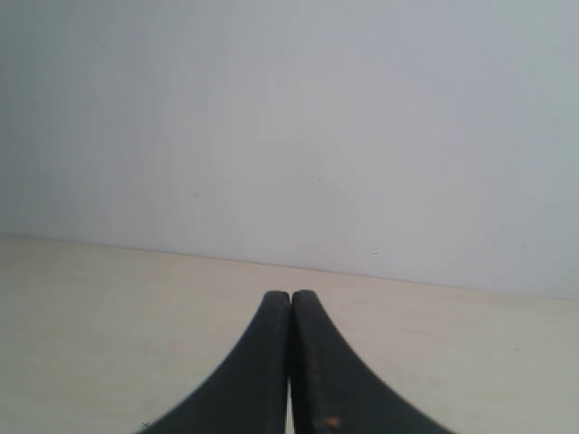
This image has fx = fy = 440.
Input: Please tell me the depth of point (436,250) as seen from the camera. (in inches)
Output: 25.9 inches
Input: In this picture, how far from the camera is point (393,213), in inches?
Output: 26.1 inches
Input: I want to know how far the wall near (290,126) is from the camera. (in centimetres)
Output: 67.3 centimetres
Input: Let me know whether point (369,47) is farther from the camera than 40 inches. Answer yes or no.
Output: No
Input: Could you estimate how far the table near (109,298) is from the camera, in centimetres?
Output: 65.9 centimetres
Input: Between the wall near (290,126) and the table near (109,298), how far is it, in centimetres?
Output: 37.1 centimetres
